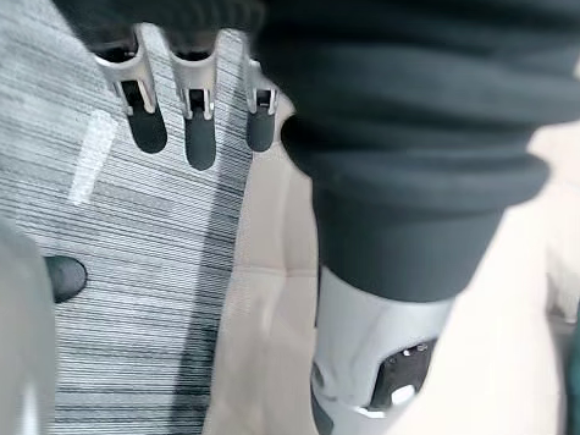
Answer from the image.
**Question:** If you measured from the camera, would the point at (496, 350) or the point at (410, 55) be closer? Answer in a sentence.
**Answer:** The point at (496, 350) and the point at (410, 55) differ in depth, and the closer of them is the point at (410, 55).

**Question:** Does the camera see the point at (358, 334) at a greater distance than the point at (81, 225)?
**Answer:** Nope.

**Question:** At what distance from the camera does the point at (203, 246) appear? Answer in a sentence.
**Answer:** The distance between the lens and the point at (203, 246) is 62.3cm.

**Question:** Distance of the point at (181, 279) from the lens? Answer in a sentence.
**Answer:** From where the picture was taken, the point at (181, 279) is about 59.5cm away.

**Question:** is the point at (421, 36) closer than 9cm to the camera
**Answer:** Yep.

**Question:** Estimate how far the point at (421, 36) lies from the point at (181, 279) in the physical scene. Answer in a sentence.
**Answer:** The point at (181, 279) and the point at (421, 36) are 59.5cm apart.

